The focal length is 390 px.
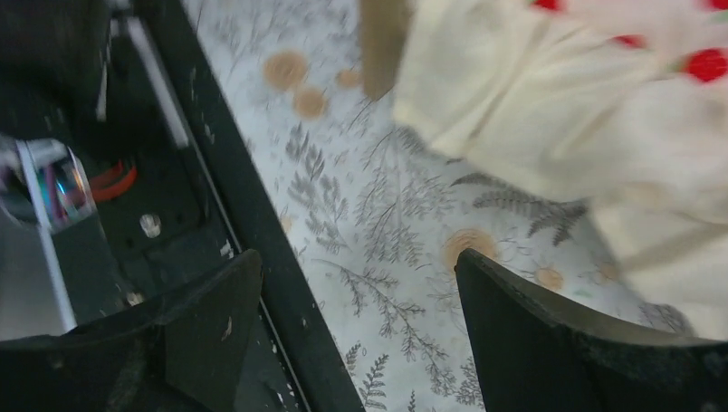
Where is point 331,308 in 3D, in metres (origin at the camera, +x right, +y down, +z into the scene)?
(-0.023, 0.072, 0.275)

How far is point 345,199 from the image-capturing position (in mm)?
298

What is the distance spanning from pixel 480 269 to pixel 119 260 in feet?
0.89

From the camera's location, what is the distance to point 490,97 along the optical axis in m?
0.19

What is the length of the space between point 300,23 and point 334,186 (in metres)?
0.16

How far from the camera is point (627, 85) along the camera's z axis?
0.17m

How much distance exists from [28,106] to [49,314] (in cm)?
15.8

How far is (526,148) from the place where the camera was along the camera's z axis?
0.19 m

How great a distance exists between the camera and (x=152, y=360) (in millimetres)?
72

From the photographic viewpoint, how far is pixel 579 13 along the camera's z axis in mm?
173

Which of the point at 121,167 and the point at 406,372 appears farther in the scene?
the point at 121,167

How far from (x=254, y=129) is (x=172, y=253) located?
11.6cm

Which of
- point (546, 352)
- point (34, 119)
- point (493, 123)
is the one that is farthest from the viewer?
point (34, 119)

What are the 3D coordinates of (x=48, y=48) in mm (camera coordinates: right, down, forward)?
(-156, -78, 191)

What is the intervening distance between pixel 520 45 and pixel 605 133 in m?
0.06

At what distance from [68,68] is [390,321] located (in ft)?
0.78

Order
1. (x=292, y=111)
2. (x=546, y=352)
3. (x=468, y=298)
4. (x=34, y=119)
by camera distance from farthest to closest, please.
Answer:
1. (x=292, y=111)
2. (x=34, y=119)
3. (x=468, y=298)
4. (x=546, y=352)

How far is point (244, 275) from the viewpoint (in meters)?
0.13

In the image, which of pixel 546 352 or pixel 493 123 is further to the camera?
pixel 493 123

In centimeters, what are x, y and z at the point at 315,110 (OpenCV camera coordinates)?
(-4.0, -7.8, 32.1)

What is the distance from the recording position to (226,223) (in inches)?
11.76

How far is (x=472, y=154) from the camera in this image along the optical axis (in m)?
0.20

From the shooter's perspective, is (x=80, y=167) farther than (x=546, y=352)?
Yes
